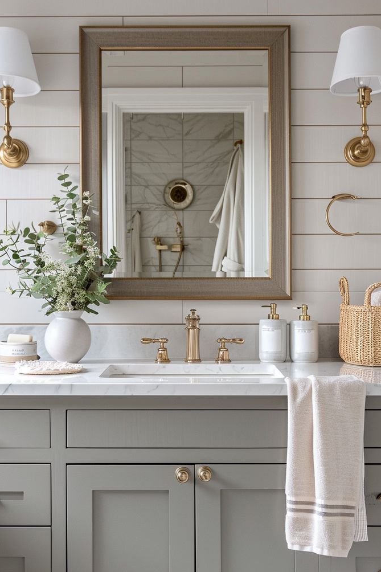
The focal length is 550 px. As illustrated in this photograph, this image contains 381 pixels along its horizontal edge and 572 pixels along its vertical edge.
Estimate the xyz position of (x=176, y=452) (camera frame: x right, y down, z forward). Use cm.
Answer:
(-4, 43, 141)

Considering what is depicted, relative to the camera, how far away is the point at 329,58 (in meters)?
1.95

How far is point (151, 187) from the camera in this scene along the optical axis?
1932 millimetres

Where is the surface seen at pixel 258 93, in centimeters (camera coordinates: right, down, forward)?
(24, -68, 194)

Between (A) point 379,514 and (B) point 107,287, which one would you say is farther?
(B) point 107,287

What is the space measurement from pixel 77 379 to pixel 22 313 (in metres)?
0.59

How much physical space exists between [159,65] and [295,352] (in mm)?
1111

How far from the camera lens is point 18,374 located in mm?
1551

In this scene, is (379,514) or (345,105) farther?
(345,105)

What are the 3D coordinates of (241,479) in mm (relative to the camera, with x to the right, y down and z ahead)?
(132, 496, 1400)

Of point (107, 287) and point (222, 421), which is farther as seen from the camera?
point (107, 287)

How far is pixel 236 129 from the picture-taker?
193 centimetres

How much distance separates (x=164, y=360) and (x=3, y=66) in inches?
43.1

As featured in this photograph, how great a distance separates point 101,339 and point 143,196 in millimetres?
531

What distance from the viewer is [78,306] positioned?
5.83ft

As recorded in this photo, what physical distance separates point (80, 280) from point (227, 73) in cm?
90

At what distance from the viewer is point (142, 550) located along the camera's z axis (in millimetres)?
1405

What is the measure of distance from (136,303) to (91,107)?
28.0 inches

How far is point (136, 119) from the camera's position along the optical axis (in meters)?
1.93

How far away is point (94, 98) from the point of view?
6.36ft

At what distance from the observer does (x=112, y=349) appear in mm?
1953
